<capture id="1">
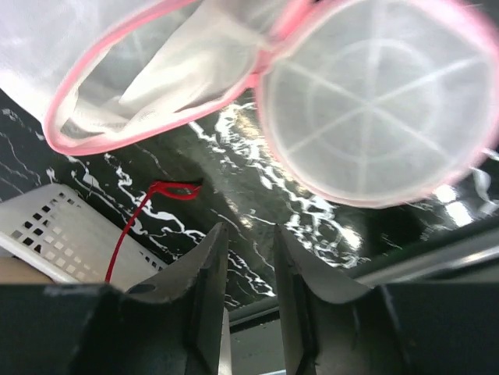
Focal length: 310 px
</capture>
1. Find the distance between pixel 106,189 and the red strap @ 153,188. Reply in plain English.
About 6.2 cm.
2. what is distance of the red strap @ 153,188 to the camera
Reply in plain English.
Its depth is about 31.2 cm.
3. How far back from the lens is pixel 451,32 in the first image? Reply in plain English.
Maybe 19.3 cm.
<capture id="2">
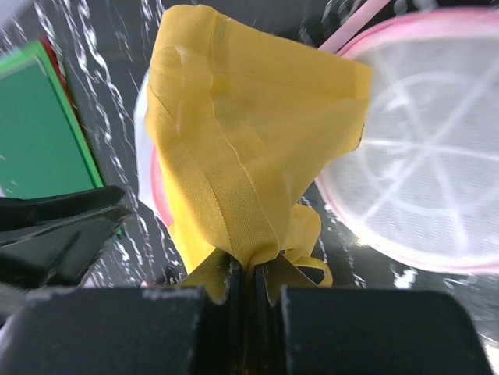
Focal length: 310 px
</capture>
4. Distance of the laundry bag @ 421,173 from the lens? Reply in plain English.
Roughly 20.5 cm.
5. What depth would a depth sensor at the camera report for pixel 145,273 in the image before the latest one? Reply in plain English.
Estimated at 34.2 cm.
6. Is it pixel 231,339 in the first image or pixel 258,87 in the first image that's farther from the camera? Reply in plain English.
Pixel 231,339 in the first image sits farther back.
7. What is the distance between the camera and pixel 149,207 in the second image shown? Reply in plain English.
The camera is 44.2 cm from pixel 149,207 in the second image shown.
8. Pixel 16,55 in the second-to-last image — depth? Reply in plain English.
18.9 cm, roughly.
